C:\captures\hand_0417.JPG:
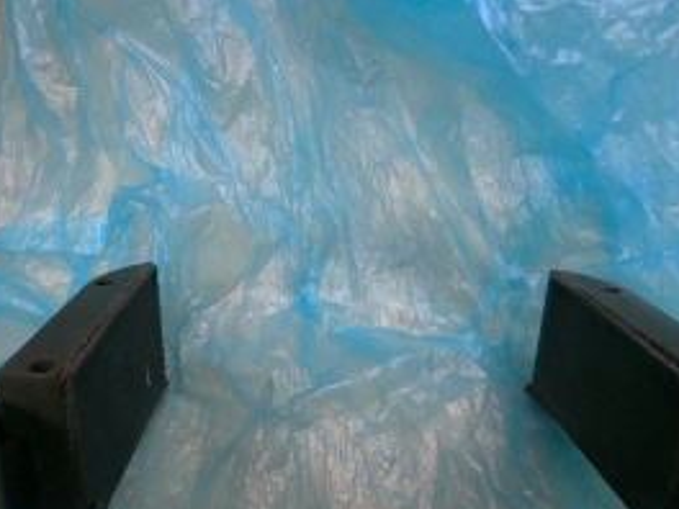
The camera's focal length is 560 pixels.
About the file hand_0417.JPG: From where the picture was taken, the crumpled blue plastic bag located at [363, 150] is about 13.3 cm away.
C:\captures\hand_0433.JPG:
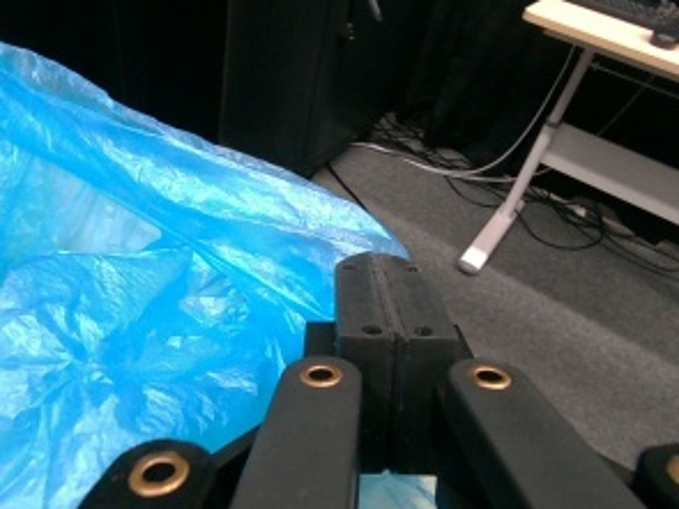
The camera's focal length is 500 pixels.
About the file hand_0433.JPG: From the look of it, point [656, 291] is 165.4 cm from the camera.
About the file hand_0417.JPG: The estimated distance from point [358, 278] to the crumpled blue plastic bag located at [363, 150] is 3.4 cm.
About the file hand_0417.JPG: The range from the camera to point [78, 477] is 6.1 cm.
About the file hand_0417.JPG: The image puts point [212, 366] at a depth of 9.5 cm.
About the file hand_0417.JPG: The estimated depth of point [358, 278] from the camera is 11.6 cm.
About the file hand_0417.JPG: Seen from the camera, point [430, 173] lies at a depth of 13.1 cm.
